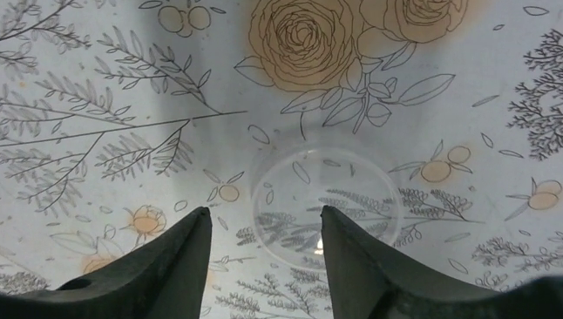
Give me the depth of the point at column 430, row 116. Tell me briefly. 146 mm or so.
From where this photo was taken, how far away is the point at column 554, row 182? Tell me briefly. I'd say 155 mm.
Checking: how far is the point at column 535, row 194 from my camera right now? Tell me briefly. Somewhere near 159 mm.
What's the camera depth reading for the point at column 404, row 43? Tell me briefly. Around 133 mm.
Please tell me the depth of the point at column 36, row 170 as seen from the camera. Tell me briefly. It's 174 mm away.
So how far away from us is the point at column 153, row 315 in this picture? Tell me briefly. Maybe 74 mm.
